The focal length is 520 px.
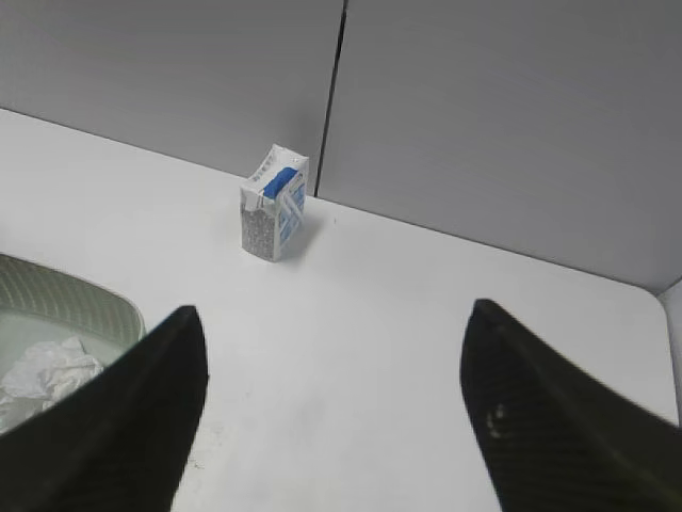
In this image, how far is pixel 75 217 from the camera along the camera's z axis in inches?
21.04

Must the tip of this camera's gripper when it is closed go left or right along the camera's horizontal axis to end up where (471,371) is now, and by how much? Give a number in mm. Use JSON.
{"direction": "right", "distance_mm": 29}

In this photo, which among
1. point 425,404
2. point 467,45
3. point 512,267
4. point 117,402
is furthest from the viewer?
point 512,267

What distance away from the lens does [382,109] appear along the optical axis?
1.507 ft

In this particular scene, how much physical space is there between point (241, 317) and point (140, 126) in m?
0.244

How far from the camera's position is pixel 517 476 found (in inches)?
3.66

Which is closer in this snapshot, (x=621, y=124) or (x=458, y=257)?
(x=621, y=124)

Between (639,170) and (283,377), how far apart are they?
34.7 centimetres

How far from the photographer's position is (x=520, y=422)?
0.091 meters

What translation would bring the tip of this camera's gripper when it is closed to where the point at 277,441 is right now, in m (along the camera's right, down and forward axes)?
(-0.053, 0.143, 0.311)

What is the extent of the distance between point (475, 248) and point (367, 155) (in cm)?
15.5

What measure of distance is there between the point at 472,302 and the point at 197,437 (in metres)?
0.281

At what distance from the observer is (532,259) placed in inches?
21.69

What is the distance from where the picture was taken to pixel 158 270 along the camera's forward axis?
50.9cm

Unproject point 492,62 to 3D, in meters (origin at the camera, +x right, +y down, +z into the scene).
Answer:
(0.113, -0.131, 0.397)

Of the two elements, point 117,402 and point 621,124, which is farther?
point 621,124

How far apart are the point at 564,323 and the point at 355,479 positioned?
0.250 meters

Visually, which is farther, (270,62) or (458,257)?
(458,257)

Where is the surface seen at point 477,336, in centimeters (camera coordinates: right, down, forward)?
(2.8, 2.1, 11.0)

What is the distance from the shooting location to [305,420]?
443mm

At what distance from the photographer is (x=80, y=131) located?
0.597 metres

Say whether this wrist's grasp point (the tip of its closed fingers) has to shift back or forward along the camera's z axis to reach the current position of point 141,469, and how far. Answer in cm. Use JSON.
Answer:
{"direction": "back", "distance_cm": 3.8}

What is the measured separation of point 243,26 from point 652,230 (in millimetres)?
404

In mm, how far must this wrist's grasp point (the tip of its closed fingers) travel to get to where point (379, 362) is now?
369

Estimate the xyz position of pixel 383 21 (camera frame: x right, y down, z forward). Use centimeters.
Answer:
(3.0, -16.2, 39.6)

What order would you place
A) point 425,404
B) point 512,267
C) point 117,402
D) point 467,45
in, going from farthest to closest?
point 512,267 → point 425,404 → point 467,45 → point 117,402

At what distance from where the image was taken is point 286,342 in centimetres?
47.9
